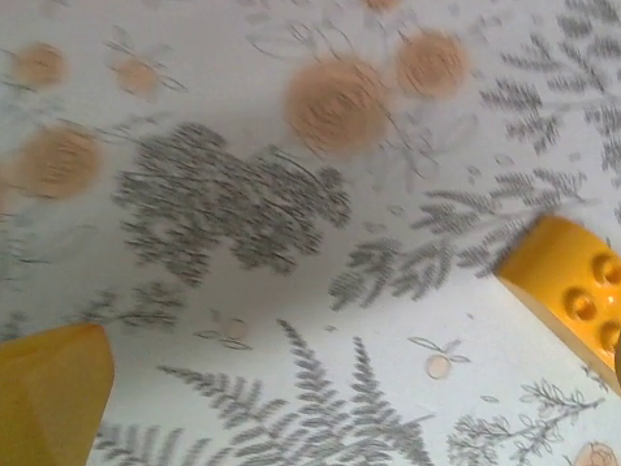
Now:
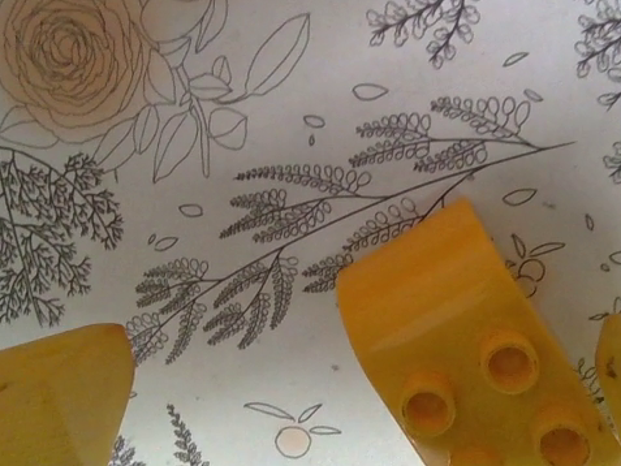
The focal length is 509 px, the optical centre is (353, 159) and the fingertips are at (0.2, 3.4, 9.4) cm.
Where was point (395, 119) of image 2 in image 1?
[515, 175]
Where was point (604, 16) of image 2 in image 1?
[613, 144]
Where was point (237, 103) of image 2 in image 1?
[432, 154]
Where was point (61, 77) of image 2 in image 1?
[328, 122]
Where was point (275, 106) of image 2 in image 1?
[453, 159]
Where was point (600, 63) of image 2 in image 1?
[612, 164]
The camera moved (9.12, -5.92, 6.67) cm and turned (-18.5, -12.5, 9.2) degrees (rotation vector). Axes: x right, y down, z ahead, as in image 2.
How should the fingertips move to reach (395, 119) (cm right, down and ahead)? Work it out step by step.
In image 1: (515, 175)
Lens distortion: small
Without the rotation = (515, 175) rotated by (18.5, 12.5, -9.2) degrees = (649, -42)
Shift in x = 649 - 395 = 254 px
Pixels from centre = 649 - 353 = 296 px
Depth = (focal length × move right - pixels from centre × move ahead) / shift = (509 × 9.12 - 296 × 6.67) / 254 = (4642.08 - 1974.32) / 254 = 2667.76 / 254 = 10.5 cm
Right of the camera = (x - centre x) × depth / focal length = (395 - 353) × 10.5 / 509 = 0.9 cm
Down from the camera = (y - centre y) × depth / focal length = (119 - 159) × 10.5 / 509 = -0.8 cm
From the fingertips = (right, down, depth) - fingertips = (0.9, -0.8, 10.5) - (0.2, 3.4, 9.4) = (0.7, -4.2, 1.1) cm
If I closed now, would that point be between the fingertips? no
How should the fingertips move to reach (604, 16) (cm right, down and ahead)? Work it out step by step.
In image 1: (613, 144)
Lens distortion: small
Without the rotation = (613, 144) rotated by (18.5, 12.5, -9.2) degrees = (784, -110)
Shift in x = 784 - 604 = 180 px
Pixels from centre = 784 - 353 = 431 px
Depth = (focal length × move right - pixels from centre × move ahead) / shift = (509 × 9.12 - 431 × 6.67) / 180 = (4642.08 - 2874.77) / 180 = 1767.31 / 180 = 9.8 cm
Right of the camera = (x - centre x) × depth / focal length = (604 - 353) × 9.8 / 509 = 4.8 cm
Down from the camera = (y - centre y) × depth / focal length = (16 - 159) × 9.8 / 509 = -2.8 cm
From the fingertips = (right, down, depth) - fingertips = (4.8, -2.8, 9.8) - (0.2, 3.4, 9.4) = (4.6, -6.2, 0.4) cm
If I closed now, would that point be between the fingertips? no
